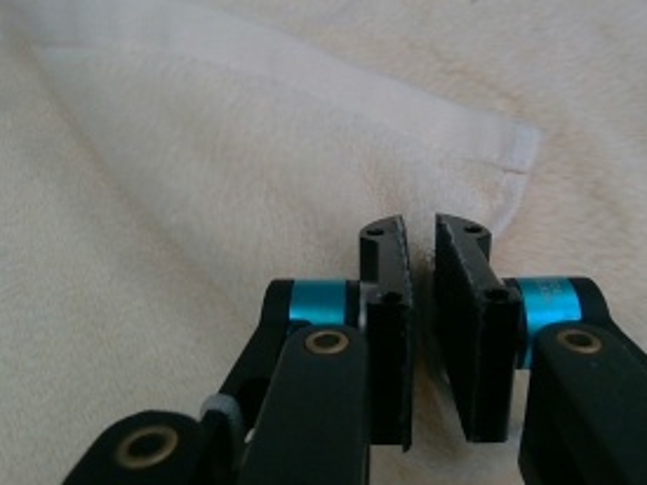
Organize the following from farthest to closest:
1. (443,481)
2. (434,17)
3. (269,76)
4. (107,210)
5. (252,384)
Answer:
(434,17) > (269,76) > (107,210) > (443,481) > (252,384)

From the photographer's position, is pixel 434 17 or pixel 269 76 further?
pixel 434 17

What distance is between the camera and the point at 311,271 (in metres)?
0.124

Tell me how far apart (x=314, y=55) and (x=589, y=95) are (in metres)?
0.094

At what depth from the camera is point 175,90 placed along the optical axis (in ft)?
0.563

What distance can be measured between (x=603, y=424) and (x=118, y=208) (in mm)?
134

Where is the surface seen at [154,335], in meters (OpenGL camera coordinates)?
(-0.037, -0.020, -0.115)

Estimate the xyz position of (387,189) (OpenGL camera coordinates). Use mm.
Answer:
(17, 14, -137)

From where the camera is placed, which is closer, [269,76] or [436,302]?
[436,302]

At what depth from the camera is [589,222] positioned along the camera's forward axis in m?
0.139

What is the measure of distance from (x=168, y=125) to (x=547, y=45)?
13.6 centimetres

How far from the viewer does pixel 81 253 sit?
0.449 ft

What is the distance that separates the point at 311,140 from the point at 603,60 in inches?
4.39

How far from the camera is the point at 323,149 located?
147mm

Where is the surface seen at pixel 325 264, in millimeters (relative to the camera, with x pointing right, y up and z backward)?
(1, -5, -125)

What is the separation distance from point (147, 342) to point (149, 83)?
9.8 centimetres

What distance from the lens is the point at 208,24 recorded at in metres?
0.180

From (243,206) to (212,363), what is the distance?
0.046 m

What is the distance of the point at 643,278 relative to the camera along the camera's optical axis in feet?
0.422

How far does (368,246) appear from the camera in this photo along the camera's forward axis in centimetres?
9.8

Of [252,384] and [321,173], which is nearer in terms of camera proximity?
[252,384]

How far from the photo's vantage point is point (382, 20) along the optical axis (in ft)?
0.644

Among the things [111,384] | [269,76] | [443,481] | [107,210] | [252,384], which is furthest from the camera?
[269,76]
